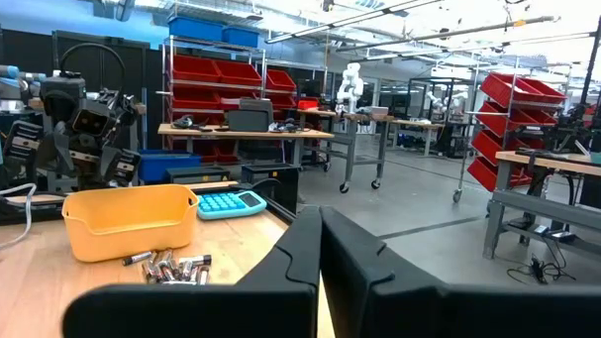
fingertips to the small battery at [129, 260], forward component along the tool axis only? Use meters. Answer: 0.291
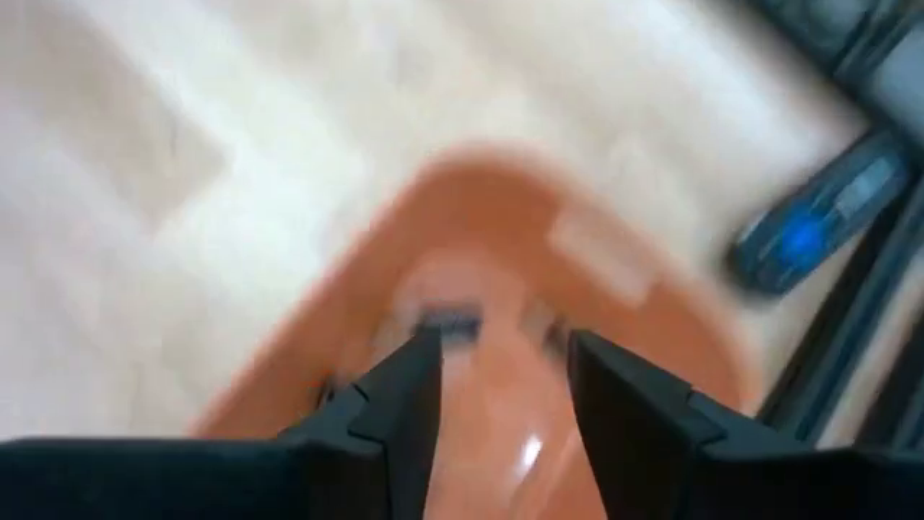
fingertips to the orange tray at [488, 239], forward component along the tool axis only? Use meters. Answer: 0.127
